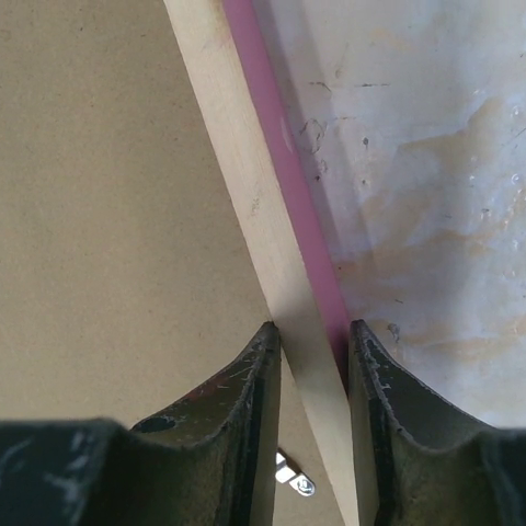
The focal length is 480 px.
Determine how far the end effector tips are from the pink bar. Report lengths in cm.
=> 5.6
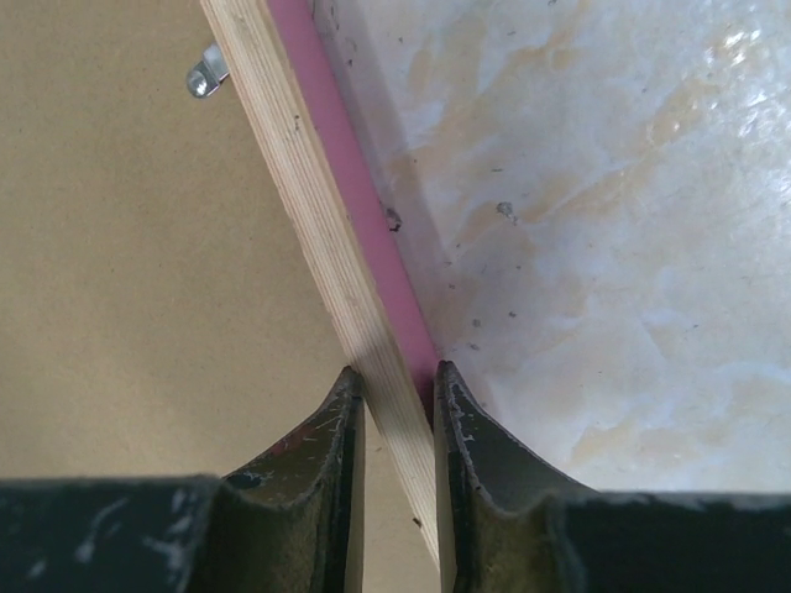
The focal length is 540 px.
Determine how far the end effector tips are from the pink bar. Report lengths in cm.
=> 6.2
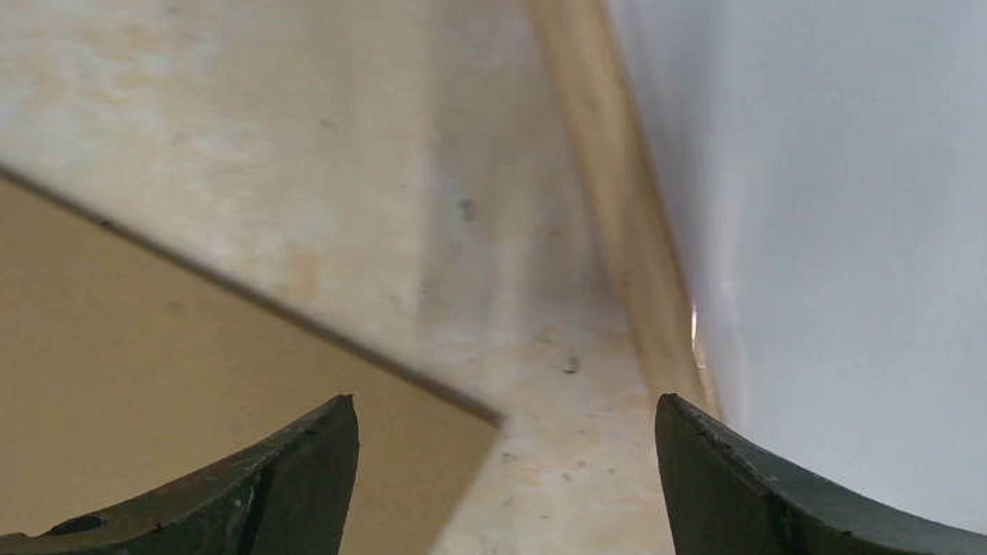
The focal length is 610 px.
Determine how far the end effector tips are from the brown backing board at (113, 373). Report lengths in cm.
=> 14.7
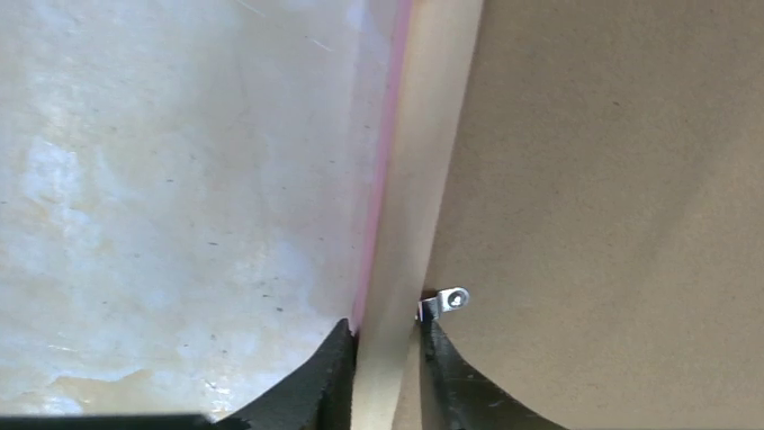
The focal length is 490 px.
Determine how far the end effector tips are from the small metal clip. Report lengths in cm.
=> 2.3
